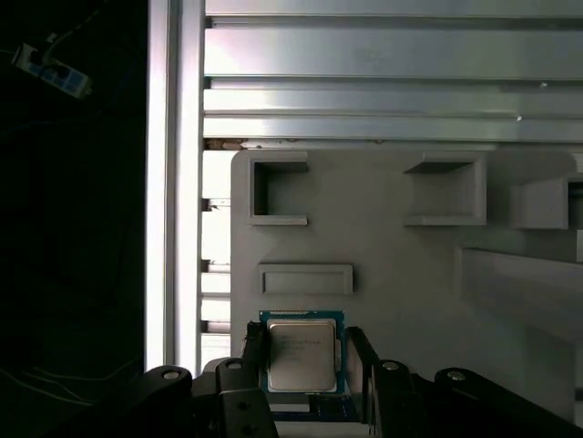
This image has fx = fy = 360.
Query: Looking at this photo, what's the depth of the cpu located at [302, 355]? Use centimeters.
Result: 15.5 centimeters from the camera.
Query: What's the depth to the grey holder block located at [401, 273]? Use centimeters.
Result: Maybe 22.7 centimeters.
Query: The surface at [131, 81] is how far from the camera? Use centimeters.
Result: It's 107.9 centimeters away.
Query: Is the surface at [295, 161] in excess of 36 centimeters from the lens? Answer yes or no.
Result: no
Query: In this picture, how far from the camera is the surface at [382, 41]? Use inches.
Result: The camera is 9.1 inches from the surface at [382, 41].
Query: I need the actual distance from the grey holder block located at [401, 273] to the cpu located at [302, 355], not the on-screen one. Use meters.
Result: Roughly 0.100 meters.
